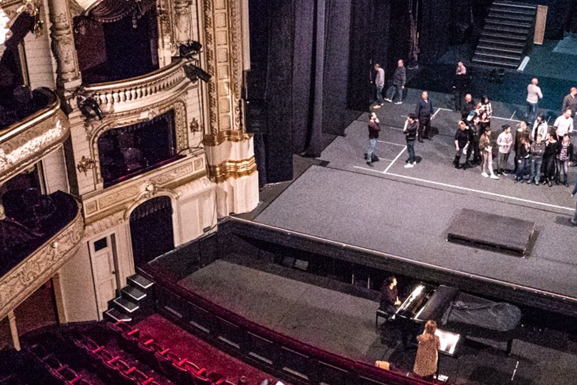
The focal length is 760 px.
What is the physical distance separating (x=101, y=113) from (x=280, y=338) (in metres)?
5.20

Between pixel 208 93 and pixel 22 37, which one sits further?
pixel 208 93

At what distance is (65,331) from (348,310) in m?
5.51

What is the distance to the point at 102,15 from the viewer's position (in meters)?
14.2

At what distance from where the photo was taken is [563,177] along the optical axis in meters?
17.5

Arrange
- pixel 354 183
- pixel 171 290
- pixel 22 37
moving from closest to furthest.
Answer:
1. pixel 22 37
2. pixel 171 290
3. pixel 354 183

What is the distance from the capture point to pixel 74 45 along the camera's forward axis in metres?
13.8

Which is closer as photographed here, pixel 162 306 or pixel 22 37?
pixel 22 37

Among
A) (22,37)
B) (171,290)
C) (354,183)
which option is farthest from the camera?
(354,183)

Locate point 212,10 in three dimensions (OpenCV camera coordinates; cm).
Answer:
(-156, -375, 1554)

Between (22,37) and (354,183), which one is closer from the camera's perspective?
(22,37)

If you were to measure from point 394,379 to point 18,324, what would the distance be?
23.5ft

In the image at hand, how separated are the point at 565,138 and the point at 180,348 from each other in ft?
31.3

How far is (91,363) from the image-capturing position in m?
14.1

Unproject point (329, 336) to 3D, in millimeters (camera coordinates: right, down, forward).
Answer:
(790, 2685, 14375)

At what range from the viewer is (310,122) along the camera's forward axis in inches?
735

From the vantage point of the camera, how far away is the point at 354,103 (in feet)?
68.8

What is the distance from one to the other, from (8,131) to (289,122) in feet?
22.9

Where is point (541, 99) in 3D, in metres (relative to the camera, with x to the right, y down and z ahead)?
(7.40, -2.71, 21.60)

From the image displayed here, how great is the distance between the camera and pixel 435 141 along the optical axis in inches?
775

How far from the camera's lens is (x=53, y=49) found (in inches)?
528

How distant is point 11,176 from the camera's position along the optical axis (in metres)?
12.3

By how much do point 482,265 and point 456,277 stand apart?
2.12 feet
